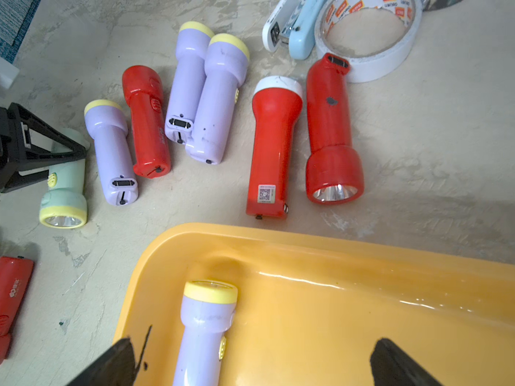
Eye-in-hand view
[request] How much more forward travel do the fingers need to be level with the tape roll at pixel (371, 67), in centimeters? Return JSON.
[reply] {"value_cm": 19.5}
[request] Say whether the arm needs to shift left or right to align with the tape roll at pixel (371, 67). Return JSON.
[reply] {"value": "right"}
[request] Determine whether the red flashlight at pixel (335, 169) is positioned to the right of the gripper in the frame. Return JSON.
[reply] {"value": true}
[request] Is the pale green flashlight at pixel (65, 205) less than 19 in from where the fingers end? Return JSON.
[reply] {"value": true}
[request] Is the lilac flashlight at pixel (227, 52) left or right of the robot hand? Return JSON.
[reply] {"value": "left"}
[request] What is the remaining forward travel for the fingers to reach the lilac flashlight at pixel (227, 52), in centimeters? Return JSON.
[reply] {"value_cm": 23.1}
